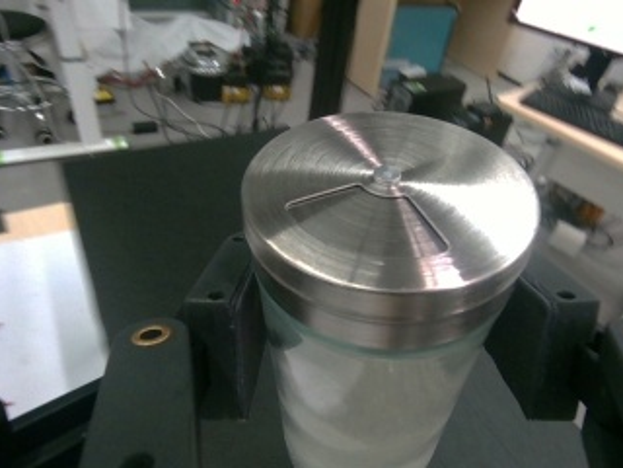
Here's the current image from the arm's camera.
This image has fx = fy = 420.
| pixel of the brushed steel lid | column 390, row 223 |
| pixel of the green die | not in this picture |
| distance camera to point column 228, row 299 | 7.6 centimetres |
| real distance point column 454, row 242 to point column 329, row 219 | 2.1 centimetres |
